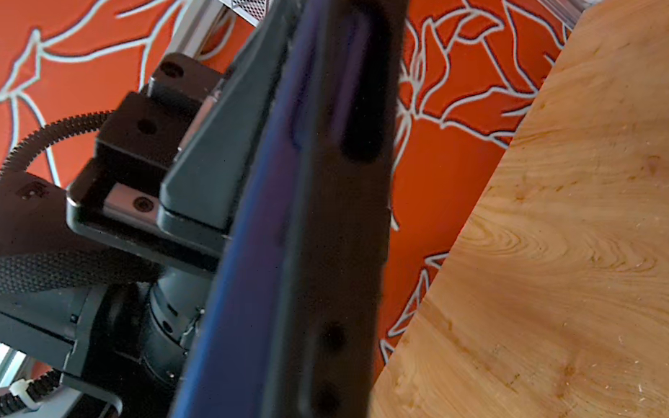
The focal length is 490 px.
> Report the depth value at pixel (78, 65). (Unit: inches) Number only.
25.4
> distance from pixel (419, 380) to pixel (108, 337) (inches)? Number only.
15.6
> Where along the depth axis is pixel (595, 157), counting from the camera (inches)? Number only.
18.2
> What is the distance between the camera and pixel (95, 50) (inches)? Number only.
25.4
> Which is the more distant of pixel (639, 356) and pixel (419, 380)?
pixel (419, 380)
